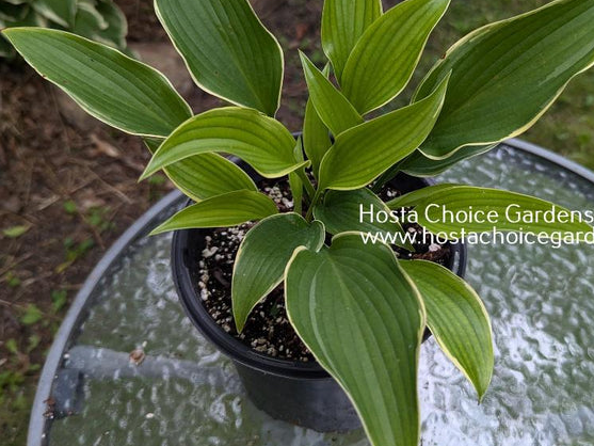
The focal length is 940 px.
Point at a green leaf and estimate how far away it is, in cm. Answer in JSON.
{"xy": [524, 64], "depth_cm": 49.6}
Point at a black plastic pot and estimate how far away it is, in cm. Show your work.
Position in the image: (261, 369)
Edge pixels: (172, 250), (359, 425)
Apparent span = √((359 - 172)² + (425 - 250)²) = 256 px
Real span ≈ 15.4 cm
Distance from the camera = focal length × real span / apparent span = 940 × 15.4 / 256 = 56.5 cm
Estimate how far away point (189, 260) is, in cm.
56.4
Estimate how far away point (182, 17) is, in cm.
51.1
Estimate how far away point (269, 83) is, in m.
0.538
